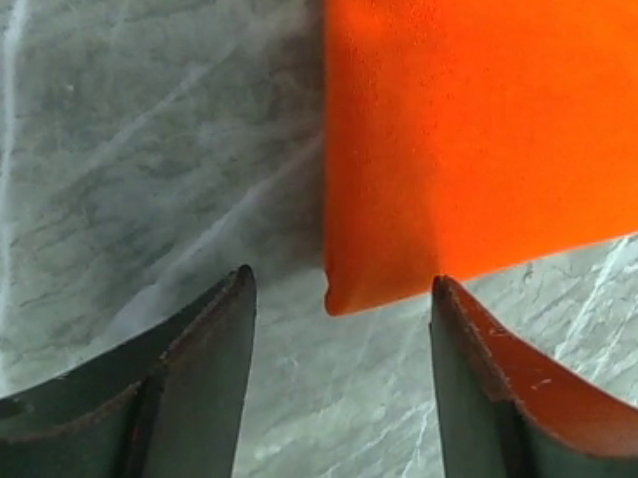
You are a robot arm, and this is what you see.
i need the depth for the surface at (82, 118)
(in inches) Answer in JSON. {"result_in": 4.9}
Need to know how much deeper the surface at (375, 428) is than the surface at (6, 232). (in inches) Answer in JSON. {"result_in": 3.1}
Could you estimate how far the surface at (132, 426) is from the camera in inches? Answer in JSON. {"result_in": 3.1}
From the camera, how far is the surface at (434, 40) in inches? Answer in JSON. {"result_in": 5.6}
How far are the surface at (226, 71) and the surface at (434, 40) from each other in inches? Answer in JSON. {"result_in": 1.8}
